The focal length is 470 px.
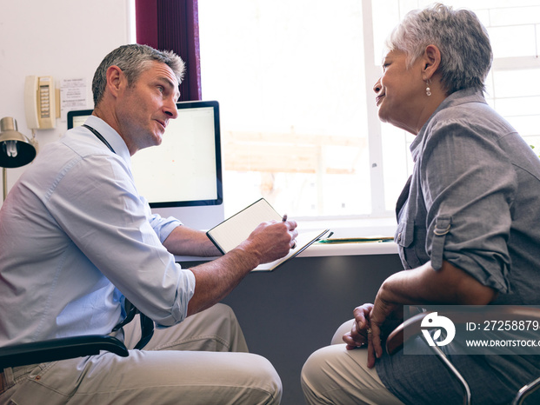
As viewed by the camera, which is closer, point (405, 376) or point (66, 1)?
point (405, 376)

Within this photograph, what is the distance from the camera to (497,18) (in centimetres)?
252

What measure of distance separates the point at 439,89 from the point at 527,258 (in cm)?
45

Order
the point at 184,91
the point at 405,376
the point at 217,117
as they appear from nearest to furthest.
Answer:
the point at 405,376 < the point at 217,117 < the point at 184,91

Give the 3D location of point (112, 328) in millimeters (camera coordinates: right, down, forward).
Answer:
(-389, 311, 1155)

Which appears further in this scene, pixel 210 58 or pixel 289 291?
pixel 210 58

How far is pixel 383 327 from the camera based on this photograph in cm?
104

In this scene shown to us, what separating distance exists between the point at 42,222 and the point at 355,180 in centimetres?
197

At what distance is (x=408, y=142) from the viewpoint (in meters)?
2.57

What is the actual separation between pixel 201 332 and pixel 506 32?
7.42ft

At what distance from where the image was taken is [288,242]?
1.31m

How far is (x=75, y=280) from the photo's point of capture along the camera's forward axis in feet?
3.34

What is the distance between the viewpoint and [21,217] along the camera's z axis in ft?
3.26

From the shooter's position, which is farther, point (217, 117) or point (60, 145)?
point (217, 117)

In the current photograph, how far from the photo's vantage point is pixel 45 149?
3.55 ft

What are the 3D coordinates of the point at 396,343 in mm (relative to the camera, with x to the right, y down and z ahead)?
(257, 286, 950)

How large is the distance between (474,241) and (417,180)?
222 mm

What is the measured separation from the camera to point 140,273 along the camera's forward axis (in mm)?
951

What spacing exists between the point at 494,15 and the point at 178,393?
2521mm

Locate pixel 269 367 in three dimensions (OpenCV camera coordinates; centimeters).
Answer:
(0, 36, 103)

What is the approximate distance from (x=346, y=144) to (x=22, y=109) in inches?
68.1

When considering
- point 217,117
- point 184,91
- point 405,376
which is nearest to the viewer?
point 405,376

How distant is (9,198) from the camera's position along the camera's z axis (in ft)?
3.42
